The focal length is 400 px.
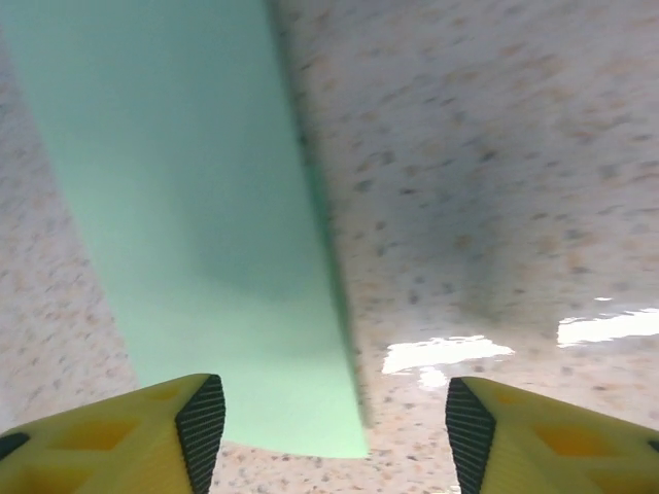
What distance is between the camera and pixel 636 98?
84 mm

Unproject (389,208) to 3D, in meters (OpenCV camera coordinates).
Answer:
(0.016, -0.010, 0.108)

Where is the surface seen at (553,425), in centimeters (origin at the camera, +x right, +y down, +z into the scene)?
(3.8, 3.0, 6.7)

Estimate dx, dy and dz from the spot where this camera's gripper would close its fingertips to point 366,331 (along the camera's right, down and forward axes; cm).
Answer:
(1.0, -0.8, 2.8)

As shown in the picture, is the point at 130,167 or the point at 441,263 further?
the point at 130,167

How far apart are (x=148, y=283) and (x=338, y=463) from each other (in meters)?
0.09

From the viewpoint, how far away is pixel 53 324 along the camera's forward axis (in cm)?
16.7

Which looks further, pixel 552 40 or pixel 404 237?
pixel 404 237

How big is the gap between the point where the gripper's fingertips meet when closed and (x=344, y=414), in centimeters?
4.6

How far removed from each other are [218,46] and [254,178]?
1.45 inches

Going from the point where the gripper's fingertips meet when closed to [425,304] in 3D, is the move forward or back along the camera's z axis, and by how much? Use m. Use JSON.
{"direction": "forward", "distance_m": 0.020}

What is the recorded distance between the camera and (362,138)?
0.10 metres

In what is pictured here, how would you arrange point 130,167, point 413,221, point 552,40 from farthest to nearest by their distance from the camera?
point 130,167 → point 413,221 → point 552,40

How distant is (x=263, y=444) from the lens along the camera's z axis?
14.9 centimetres

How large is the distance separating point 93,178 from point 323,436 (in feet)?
0.39

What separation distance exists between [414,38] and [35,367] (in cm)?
20.6

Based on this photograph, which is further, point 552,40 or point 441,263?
point 441,263

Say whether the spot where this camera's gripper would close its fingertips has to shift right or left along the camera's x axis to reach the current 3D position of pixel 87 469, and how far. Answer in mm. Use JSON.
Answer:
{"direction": "left", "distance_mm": 35}

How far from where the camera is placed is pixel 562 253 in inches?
3.85

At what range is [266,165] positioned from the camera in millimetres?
115

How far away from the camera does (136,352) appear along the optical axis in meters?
0.16

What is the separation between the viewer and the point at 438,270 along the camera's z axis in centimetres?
10.9

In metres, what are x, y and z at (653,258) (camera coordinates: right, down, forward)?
(0.075, 0.003, 0.092)

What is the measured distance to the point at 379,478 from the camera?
0.14 meters

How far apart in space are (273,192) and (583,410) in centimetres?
8.9

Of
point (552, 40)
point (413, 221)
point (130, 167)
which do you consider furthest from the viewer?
point (130, 167)

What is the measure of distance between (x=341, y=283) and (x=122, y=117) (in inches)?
3.42
